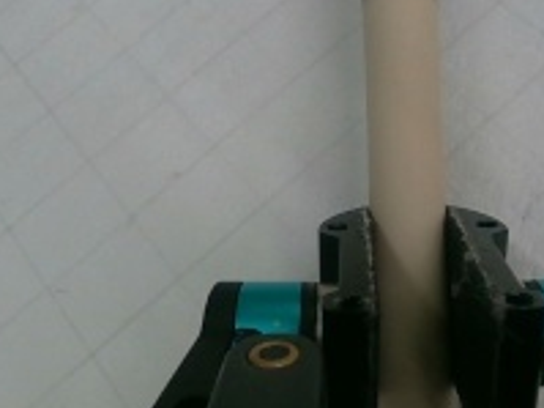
In this image, the depth of point (4, 371) is roughly 13.2 centimetres.
When point (132, 36) and point (438, 332) are compared by distance to the camera, the closer is point (438, 332).
The estimated depth of point (189, 53) from the camera is 15.1 centimetres.
The range from the camera to point (452, 42) is 13.3 centimetres.
In camera coordinates, point (416, 28) has a depth of 9.9 centimetres.
